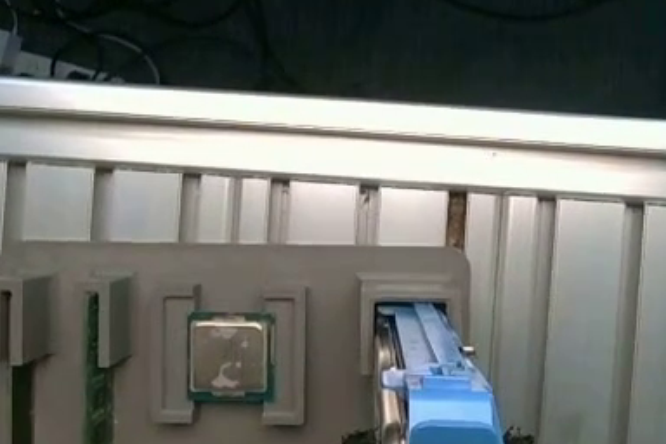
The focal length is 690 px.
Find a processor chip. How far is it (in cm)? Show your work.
Position in the image: (229, 344)
Opposite edges: (231, 314), (231, 399)
Size in the image = 399 − 314 = 85 px
Physical size ≈ 3.6 cm
Depth = focal length × physical size ÷ size in the image = 690 × 3.6 ÷ 85 = 29.2 cm
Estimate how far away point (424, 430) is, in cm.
13.8
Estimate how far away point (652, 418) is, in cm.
30.9
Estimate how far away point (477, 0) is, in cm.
112.9
